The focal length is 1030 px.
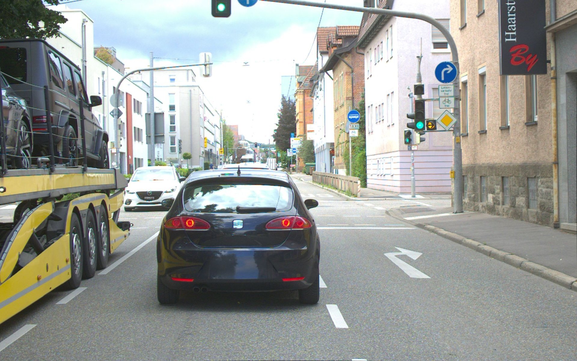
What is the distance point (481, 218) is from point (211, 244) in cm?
1606

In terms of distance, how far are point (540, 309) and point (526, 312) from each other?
0.26m

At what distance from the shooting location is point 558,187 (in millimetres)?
20196

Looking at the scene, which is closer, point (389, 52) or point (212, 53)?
point (212, 53)

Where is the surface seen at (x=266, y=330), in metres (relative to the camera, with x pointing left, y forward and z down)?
(0.19, 9.73, 1.44)

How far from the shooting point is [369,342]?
883 cm

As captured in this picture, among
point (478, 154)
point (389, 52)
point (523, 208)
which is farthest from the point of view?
point (389, 52)

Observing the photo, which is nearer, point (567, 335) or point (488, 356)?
point (488, 356)

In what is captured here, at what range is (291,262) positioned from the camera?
10130 mm

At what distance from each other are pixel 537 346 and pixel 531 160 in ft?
46.1

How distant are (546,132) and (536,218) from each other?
77.3 inches

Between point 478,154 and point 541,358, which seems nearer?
point 541,358

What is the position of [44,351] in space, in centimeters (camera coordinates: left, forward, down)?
(201, 859, 145)

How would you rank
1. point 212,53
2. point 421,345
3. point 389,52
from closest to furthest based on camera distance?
point 421,345 < point 212,53 < point 389,52

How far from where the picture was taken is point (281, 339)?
8971mm

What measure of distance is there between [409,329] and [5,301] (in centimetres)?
364

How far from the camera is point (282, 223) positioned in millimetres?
10145

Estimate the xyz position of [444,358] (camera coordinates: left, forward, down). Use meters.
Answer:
(-1.27, 8.27, 1.45)

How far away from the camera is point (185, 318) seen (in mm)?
10087

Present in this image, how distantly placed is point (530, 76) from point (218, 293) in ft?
37.9

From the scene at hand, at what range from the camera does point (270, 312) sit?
415 inches

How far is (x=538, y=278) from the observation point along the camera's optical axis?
13843 mm

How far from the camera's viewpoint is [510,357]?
834cm
